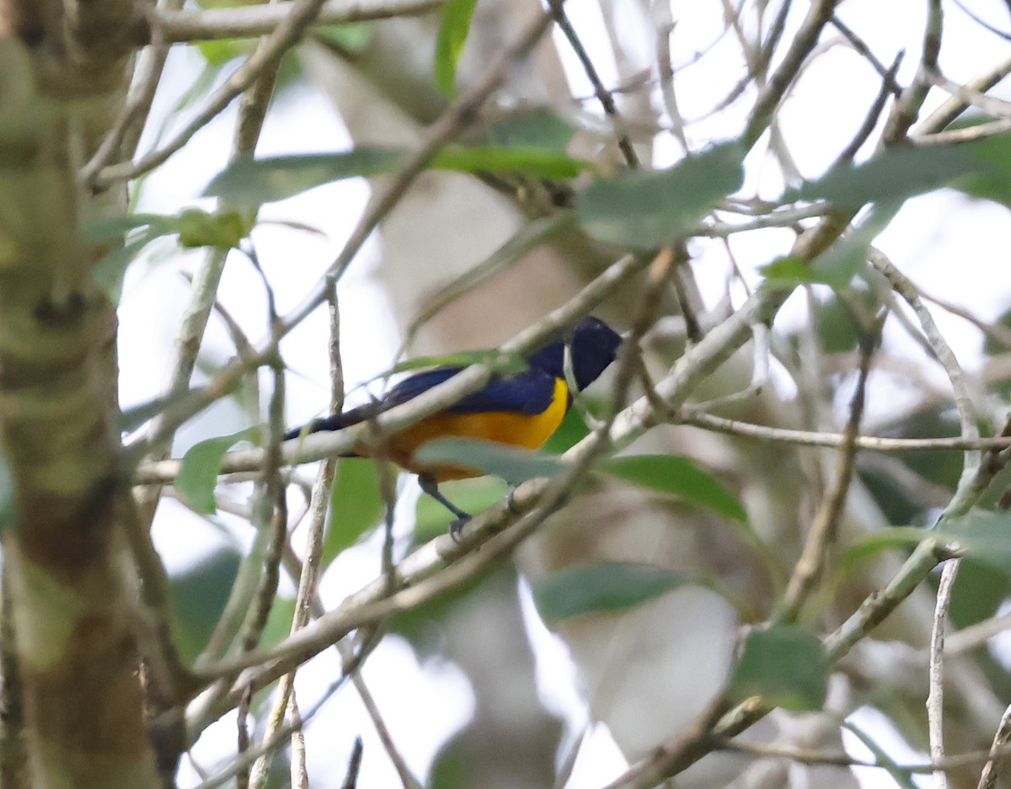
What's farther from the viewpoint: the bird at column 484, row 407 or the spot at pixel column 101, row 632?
the bird at column 484, row 407

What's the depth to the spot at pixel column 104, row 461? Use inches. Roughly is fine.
11 in

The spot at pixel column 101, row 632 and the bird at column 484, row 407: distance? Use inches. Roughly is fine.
11 in

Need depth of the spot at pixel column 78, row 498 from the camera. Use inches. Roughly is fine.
11 in

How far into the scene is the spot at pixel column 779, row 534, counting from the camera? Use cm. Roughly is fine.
48 cm

